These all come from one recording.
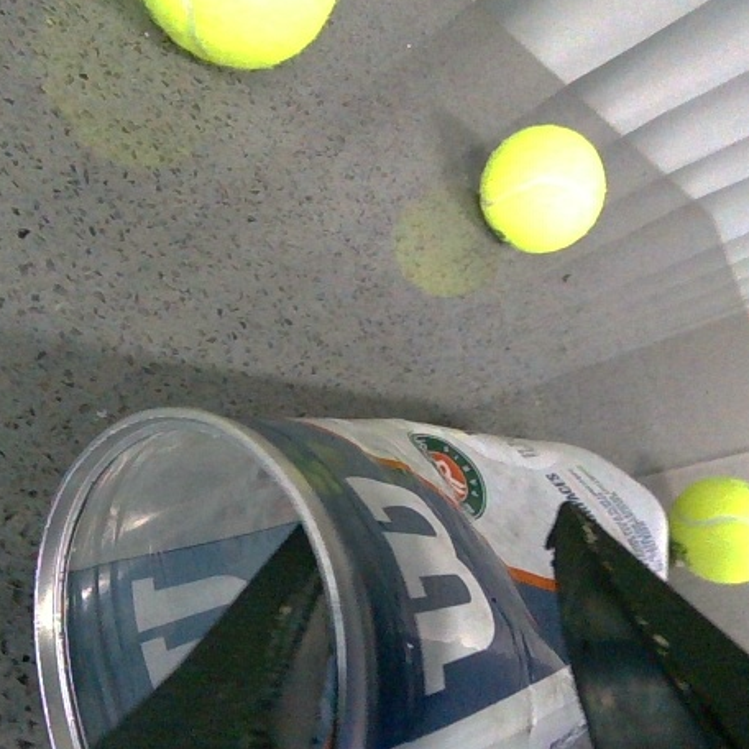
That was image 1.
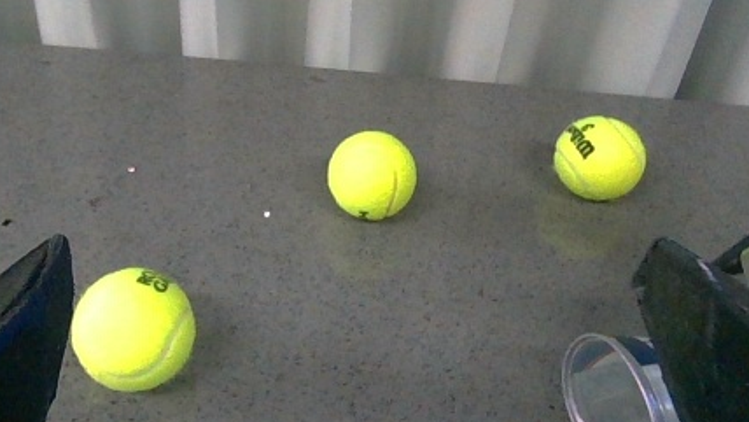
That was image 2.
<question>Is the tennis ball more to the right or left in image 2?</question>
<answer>left</answer>
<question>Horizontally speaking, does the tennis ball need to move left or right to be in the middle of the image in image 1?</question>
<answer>left</answer>
